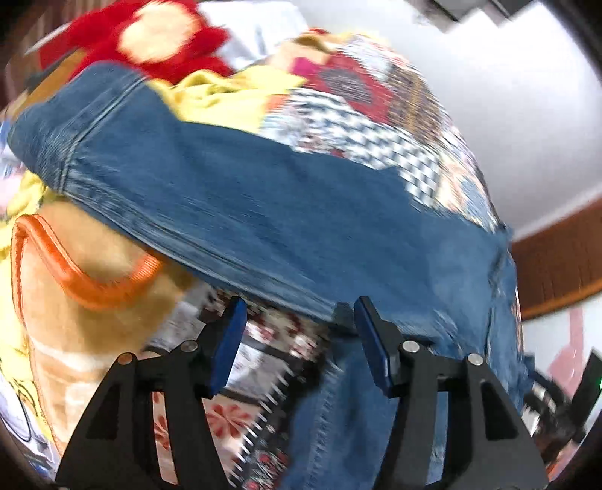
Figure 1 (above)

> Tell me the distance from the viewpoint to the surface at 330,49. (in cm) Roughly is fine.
34 cm
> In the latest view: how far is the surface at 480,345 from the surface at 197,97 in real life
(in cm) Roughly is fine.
50 cm
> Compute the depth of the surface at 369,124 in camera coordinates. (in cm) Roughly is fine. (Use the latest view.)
27 cm
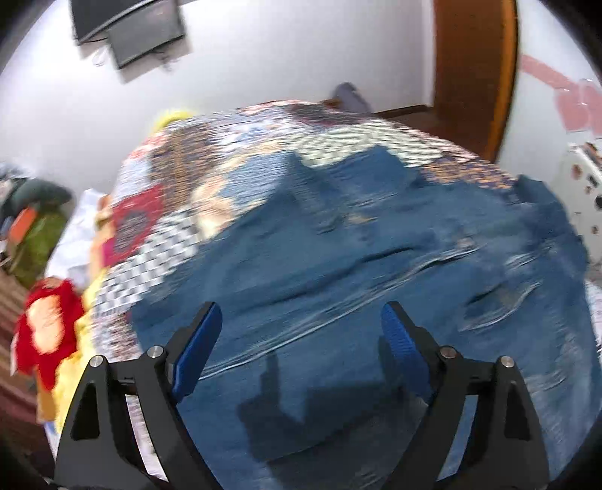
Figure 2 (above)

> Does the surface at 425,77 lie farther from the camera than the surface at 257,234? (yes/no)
yes
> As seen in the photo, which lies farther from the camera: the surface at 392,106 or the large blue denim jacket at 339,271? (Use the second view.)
the surface at 392,106
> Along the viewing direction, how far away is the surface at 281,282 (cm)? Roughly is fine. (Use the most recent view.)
23 cm
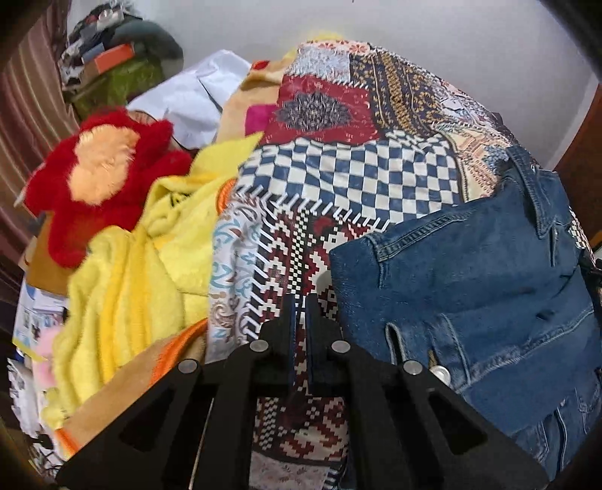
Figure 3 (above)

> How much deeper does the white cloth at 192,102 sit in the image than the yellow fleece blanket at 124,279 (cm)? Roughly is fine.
29 cm
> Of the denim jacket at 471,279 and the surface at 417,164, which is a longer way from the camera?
the surface at 417,164
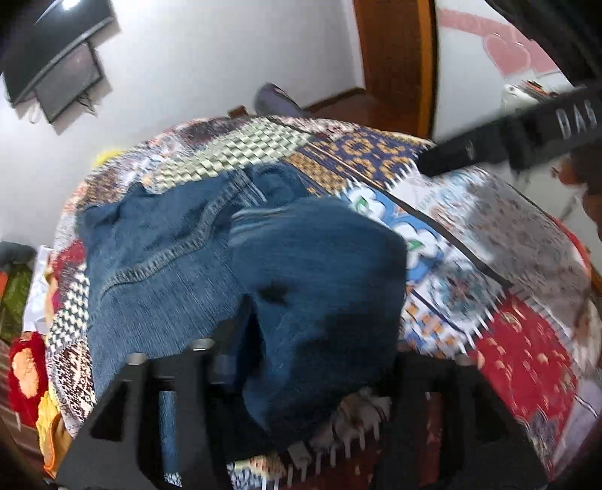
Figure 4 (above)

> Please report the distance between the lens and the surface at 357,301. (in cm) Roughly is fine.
7 cm
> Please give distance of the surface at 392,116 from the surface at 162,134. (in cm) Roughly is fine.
157 cm
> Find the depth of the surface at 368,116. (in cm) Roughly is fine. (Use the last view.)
153 cm
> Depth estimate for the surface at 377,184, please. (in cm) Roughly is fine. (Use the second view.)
28 cm
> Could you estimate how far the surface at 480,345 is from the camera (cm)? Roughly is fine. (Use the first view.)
23 cm
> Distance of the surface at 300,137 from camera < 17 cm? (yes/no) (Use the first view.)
no
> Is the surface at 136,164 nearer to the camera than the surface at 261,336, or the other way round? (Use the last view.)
the surface at 261,336
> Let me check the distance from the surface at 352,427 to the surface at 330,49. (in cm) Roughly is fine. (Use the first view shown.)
56 cm
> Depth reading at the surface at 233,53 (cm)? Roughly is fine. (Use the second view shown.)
94 cm
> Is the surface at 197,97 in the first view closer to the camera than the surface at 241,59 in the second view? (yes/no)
yes
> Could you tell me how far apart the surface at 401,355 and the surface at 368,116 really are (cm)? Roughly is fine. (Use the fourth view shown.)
183 cm
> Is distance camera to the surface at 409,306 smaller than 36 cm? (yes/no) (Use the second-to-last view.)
yes
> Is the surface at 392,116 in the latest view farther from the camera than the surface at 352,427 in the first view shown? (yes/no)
yes
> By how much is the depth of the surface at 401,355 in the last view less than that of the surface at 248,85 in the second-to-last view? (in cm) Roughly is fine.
29 cm
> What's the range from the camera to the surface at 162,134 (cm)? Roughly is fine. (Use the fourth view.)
61 cm
